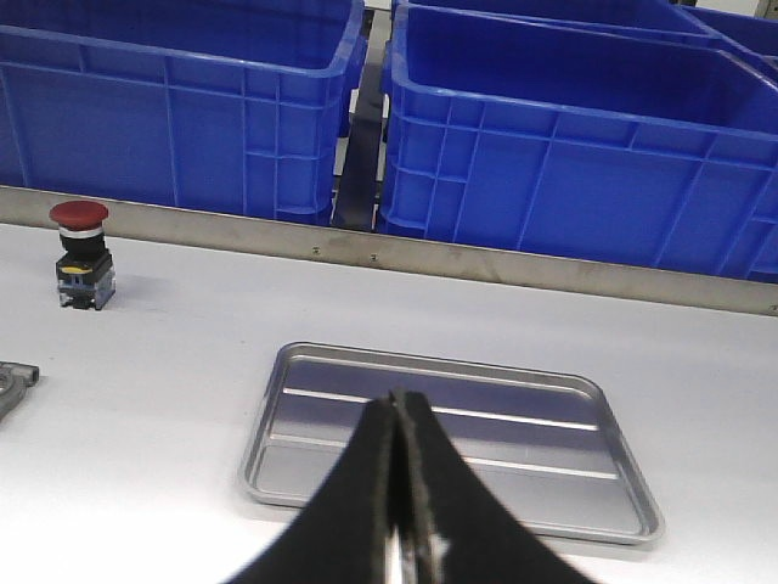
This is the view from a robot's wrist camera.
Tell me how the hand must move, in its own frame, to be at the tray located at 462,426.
46mm right / 159mm down / 238mm forward
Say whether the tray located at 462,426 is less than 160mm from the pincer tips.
no
